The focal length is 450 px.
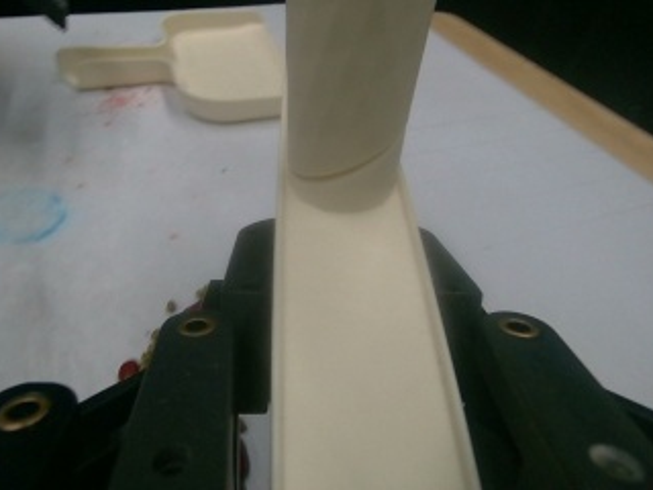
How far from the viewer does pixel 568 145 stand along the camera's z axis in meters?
0.340

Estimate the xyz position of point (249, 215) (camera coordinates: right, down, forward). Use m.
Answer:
(-0.043, -0.017, 0.248)

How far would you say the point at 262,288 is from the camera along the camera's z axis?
0.084 meters

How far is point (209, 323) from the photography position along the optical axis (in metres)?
0.073

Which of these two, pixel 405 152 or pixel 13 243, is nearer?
pixel 13 243

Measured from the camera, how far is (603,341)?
0.706 feet

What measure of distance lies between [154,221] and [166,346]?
0.185 meters

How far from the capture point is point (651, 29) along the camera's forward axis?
1.247 metres

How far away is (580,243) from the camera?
0.865 ft

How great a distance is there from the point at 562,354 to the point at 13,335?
202 millimetres

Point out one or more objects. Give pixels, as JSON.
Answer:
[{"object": "handle", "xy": [358, 82]}]

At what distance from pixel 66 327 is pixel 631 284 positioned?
0.280m

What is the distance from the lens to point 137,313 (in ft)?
0.637

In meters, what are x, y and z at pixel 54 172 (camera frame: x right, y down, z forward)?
(-0.164, -0.044, 0.255)

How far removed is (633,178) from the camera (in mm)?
318

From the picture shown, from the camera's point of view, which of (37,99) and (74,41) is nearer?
(37,99)

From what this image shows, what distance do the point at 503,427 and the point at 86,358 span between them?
0.552ft
